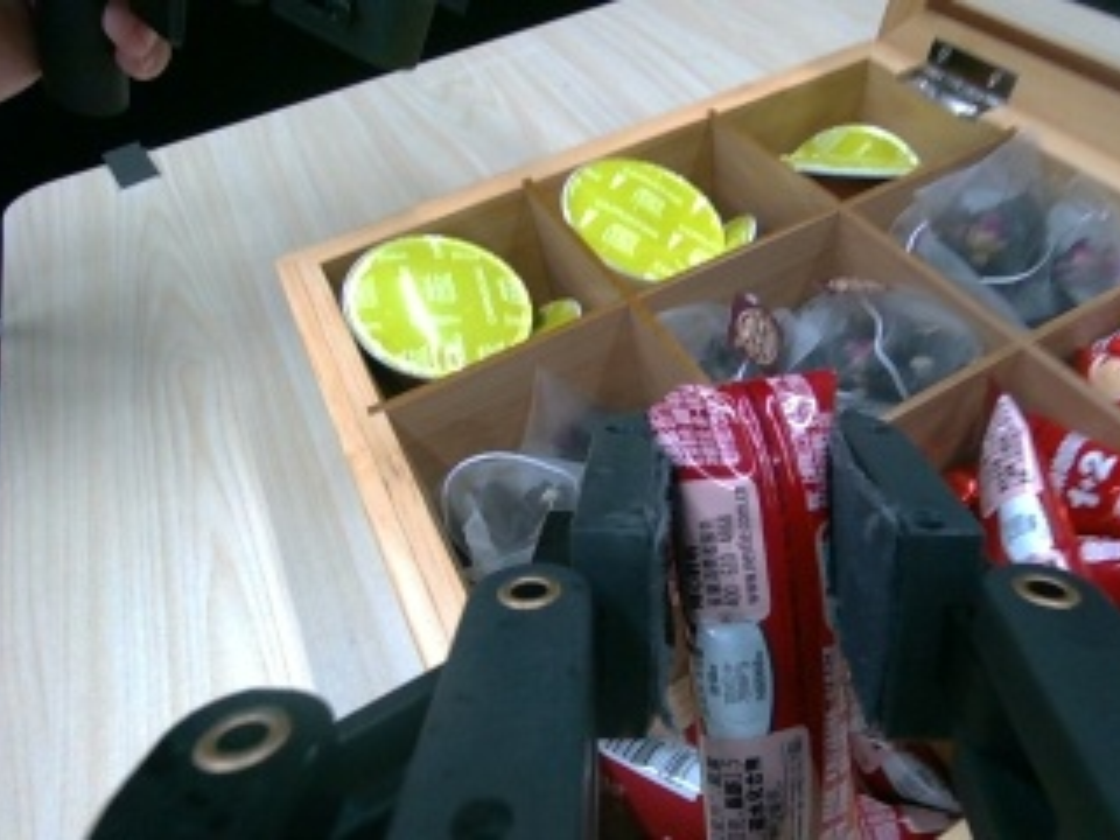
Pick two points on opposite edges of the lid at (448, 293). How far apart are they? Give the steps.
True size ≈ 5.1 cm
Edges: (357, 336), (506, 266)
Size in pixels = √((506 - 357)² + (336 - 266)²) = 165 px
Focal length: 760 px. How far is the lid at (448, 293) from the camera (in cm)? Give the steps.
Distance from the camera = focal length × true size / size in pixels = 760 × 5.1 / 165 = 23.5 cm
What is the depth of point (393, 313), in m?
0.21
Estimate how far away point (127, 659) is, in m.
0.23
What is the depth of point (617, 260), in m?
0.23
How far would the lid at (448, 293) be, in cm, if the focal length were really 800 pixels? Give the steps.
Distance from the camera = focal length × true size / size in pixels = 800 × 5.1 / 165 = 24.7 cm
